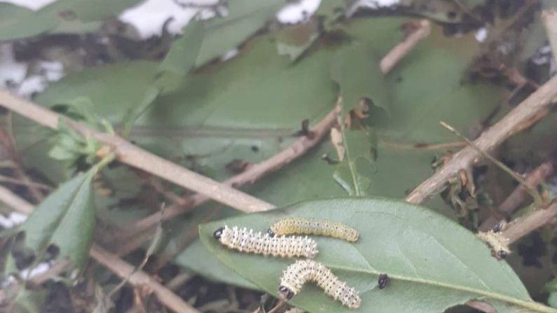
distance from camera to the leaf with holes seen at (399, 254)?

Approximately 184 millimeters.

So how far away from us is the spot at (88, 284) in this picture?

234 millimeters.

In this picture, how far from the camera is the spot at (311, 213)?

Somewhere near 187 millimeters.

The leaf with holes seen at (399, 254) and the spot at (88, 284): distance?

91 millimeters

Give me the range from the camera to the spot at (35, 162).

250 millimeters or so.

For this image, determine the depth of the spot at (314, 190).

Maybe 236 millimeters.

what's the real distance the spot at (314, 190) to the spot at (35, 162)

78 millimeters

